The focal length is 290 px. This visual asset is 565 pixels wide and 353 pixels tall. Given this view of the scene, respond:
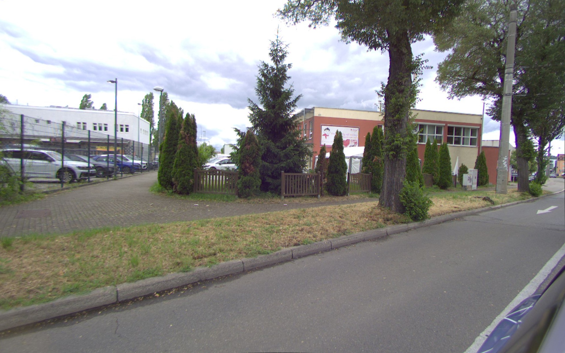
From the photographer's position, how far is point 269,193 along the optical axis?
12.4m

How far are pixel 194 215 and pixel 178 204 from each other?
2244mm

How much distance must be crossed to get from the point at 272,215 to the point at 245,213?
4.08 feet

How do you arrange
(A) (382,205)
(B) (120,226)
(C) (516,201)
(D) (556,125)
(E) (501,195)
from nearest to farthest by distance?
(B) (120,226)
(A) (382,205)
(C) (516,201)
(E) (501,195)
(D) (556,125)

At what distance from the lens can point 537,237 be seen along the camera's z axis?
691 cm

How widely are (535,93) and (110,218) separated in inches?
957

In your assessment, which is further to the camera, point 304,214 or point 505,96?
point 505,96

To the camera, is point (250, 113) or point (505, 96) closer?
point (250, 113)

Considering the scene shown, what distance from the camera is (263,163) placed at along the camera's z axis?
12.2 m

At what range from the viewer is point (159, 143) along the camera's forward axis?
1542 centimetres

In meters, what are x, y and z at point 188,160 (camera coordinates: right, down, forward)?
(-3.69, -0.50, 11.97)

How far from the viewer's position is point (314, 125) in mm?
28870

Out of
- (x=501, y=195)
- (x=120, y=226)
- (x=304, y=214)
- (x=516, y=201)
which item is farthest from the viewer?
(x=501, y=195)

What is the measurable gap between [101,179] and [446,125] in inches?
1177

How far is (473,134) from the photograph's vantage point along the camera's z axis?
2985 centimetres

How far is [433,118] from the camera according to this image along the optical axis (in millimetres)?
28619

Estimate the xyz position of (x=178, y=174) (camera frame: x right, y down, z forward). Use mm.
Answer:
(-4044, 61, 11820)

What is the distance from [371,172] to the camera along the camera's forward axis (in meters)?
15.2

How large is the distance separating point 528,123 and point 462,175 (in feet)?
18.4

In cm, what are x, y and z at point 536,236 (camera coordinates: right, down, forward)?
(630, 148, 714)

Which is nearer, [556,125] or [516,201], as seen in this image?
[516,201]

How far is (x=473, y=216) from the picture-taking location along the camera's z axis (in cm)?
1044

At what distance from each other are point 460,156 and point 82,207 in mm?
31869
